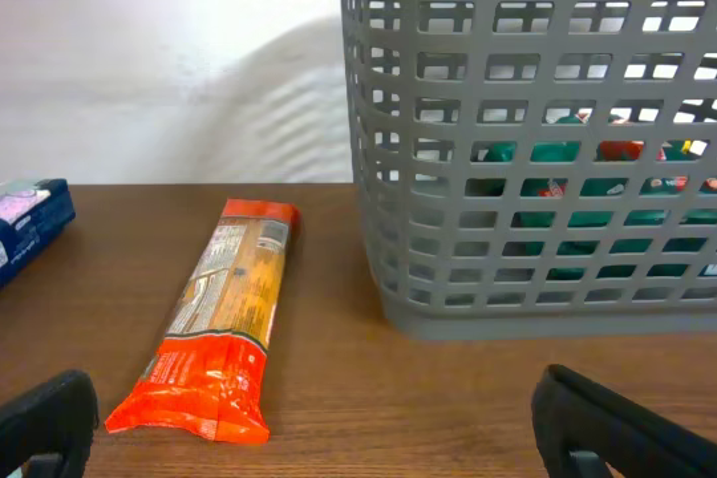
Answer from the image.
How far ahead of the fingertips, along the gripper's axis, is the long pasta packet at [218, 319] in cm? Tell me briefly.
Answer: Still 18.5 centimeters.
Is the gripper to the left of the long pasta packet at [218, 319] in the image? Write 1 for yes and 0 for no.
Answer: 0
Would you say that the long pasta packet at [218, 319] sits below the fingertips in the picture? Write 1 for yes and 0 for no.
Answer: 0.
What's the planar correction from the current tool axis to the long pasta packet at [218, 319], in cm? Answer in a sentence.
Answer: It's 7.7 centimeters left and 11.7 centimeters down.
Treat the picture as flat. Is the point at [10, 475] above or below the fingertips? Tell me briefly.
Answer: The point at [10, 475] appears below the fingertips in the picture.
